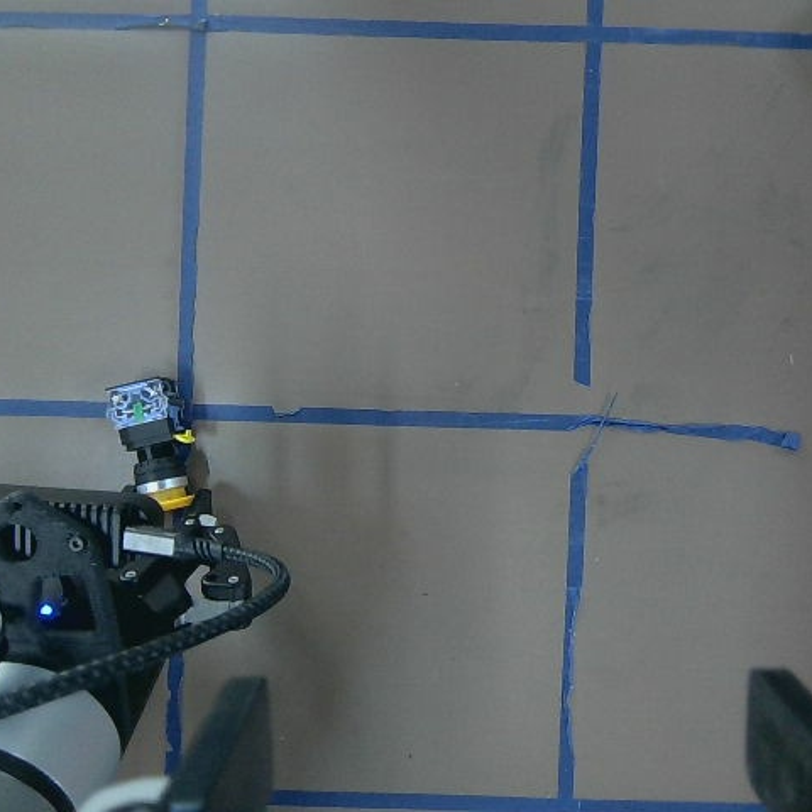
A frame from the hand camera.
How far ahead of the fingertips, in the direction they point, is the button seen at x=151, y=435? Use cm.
29.3 cm.

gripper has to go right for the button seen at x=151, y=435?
No.

